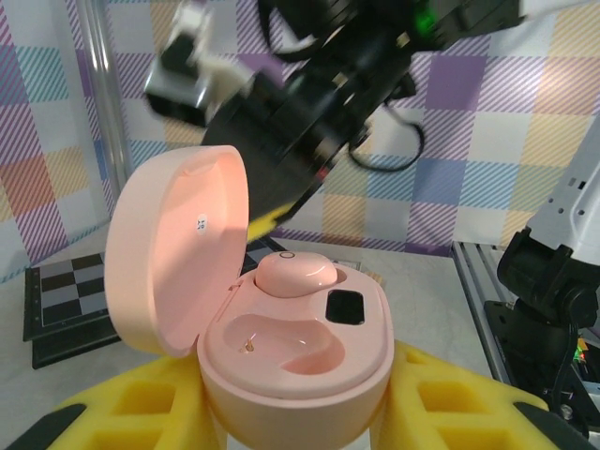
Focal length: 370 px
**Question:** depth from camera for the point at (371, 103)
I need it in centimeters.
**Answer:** 23.9 cm or so.

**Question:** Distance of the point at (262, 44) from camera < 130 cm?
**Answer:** yes

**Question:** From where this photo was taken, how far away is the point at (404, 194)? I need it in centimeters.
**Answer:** Roughly 72.5 cm from the viewpoint.

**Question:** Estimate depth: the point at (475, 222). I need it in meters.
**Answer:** The point at (475, 222) sits about 0.712 m away.

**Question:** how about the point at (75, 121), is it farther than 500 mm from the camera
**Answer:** yes

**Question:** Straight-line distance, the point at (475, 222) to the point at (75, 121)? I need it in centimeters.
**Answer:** 81.6 cm or so.

